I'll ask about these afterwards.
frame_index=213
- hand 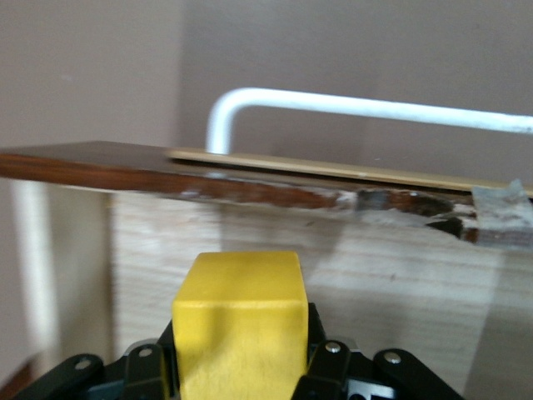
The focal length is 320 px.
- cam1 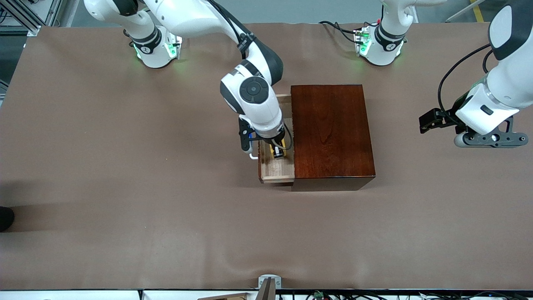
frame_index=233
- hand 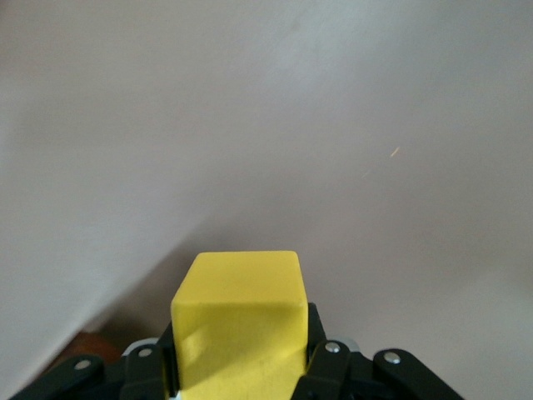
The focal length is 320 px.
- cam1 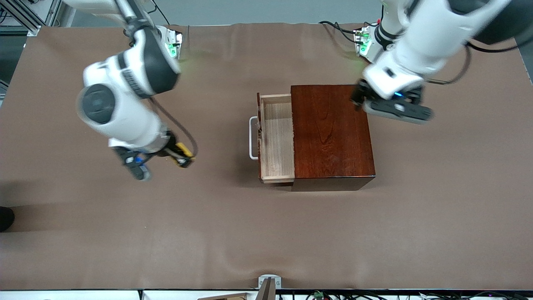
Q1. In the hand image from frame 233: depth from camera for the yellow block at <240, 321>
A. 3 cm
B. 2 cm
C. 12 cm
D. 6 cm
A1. C

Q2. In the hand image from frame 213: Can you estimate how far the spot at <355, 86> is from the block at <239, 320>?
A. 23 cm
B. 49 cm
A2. A

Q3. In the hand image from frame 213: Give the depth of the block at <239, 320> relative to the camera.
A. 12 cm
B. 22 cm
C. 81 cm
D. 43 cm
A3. A

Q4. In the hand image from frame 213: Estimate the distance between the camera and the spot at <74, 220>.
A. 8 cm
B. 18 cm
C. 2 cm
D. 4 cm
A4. B

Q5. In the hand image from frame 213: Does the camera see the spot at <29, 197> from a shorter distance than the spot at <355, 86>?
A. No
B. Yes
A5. B

